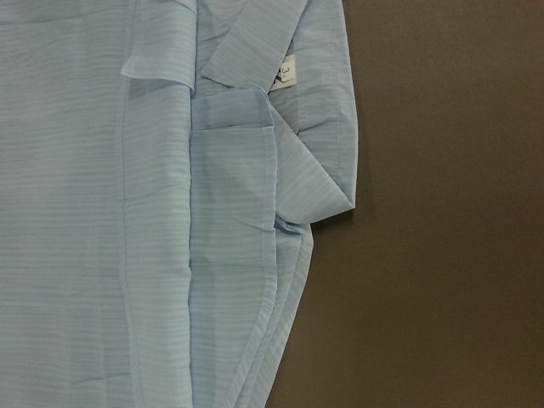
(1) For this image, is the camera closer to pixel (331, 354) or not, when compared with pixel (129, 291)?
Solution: Yes.
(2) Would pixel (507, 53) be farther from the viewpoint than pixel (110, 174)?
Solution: No.
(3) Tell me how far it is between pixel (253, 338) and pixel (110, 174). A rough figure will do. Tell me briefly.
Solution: I'd say 18 cm.
